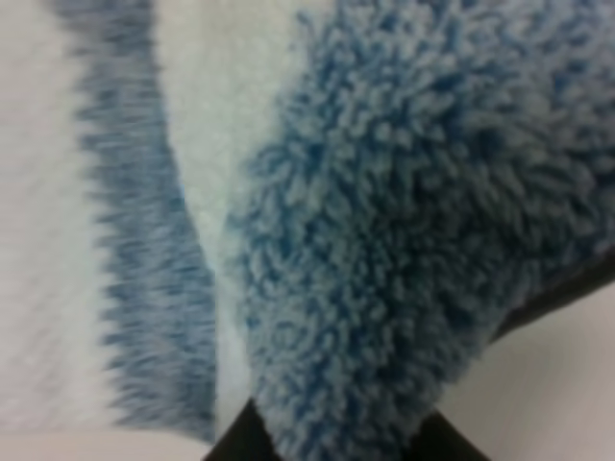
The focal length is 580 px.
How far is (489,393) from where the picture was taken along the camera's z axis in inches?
11.63

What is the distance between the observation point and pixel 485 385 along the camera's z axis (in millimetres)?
293

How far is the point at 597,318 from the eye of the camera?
29.8cm

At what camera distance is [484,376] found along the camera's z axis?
29.1cm

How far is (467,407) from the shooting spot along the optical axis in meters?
0.29
